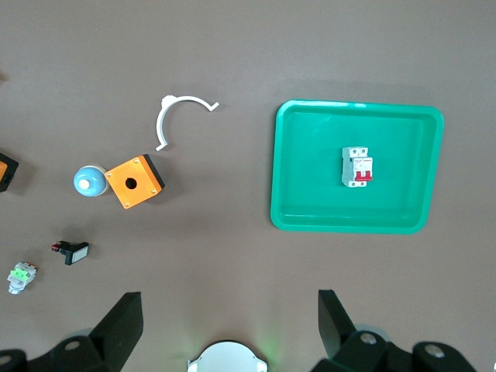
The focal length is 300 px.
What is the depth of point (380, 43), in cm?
57.2
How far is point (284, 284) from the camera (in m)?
0.681
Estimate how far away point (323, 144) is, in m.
0.613
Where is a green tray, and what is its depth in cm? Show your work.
Pixel: (401, 136)
Opposite edges: (273, 164), (435, 171)
Span in the image = √((435 − 273)² + (171 − 164)²) = 162 px
Real span ≈ 32.8 cm
Distance from the camera = focal length × real span ÷ span in the image = 300 × 32.8 ÷ 162 = 60.7 cm
